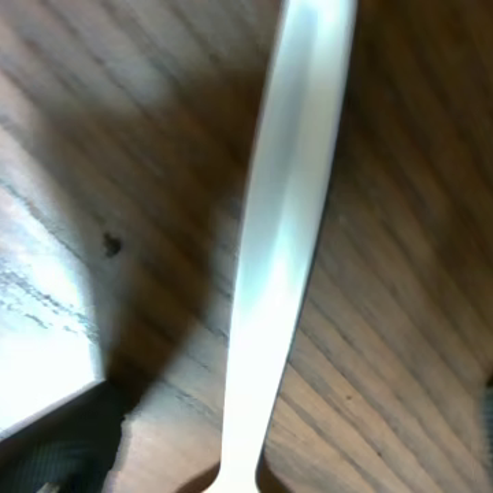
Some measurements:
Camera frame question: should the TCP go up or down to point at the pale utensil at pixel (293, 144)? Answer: Up.
